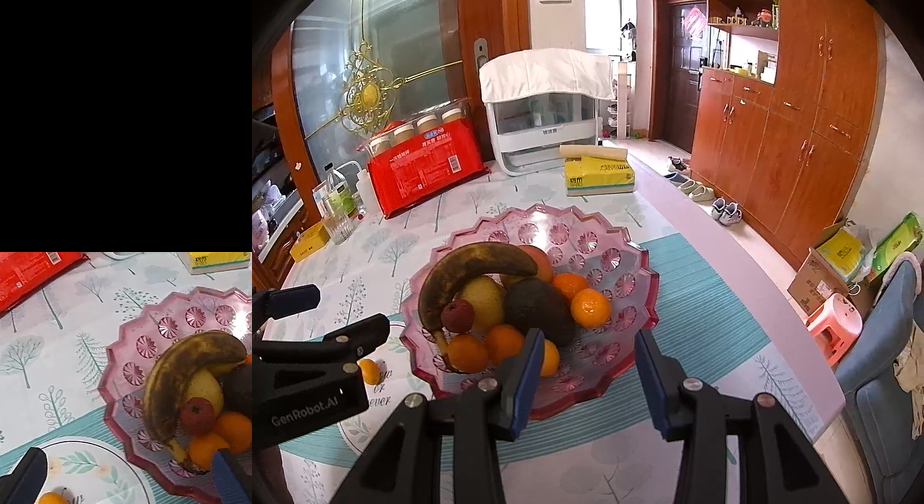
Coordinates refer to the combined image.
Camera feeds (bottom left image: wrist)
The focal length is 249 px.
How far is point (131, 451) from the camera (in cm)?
20.8
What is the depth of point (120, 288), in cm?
45.8
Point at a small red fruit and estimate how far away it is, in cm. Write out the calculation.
Location: (197, 416)
Opposite edges: (180, 425), (214, 409)
Span in pixels = sqrt((214 - 180)^2 + (425 - 409)^2) = 38 px
Actual span: about 3.2 cm
Depth = focal length * actual span / span in pixels = 249 * 3.2 / 38 = 21.0 cm
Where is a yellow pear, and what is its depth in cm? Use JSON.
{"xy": [204, 383], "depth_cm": 22.6}
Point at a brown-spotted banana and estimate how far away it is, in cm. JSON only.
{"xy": [180, 371], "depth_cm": 20.7}
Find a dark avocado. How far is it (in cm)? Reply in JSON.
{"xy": [249, 387], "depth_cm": 22.2}
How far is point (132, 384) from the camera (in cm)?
27.9
